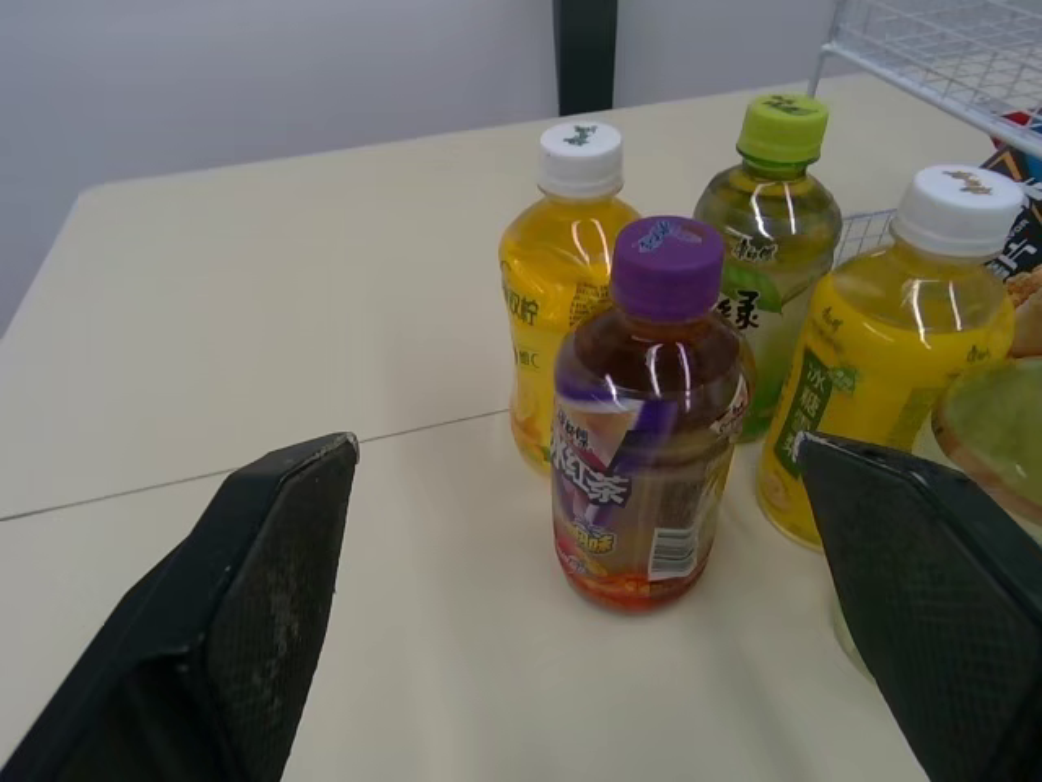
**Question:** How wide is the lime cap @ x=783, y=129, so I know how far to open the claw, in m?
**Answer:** 0.029 meters

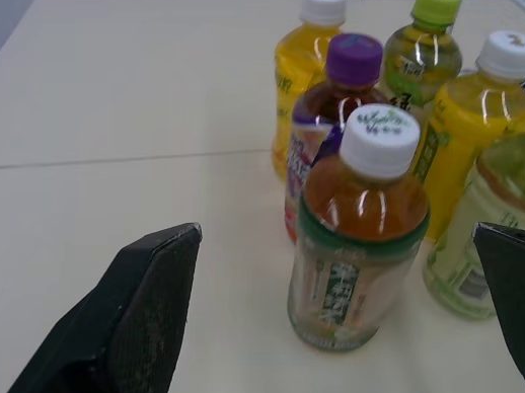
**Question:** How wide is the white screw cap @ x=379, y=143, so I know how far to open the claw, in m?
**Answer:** 0.029 meters

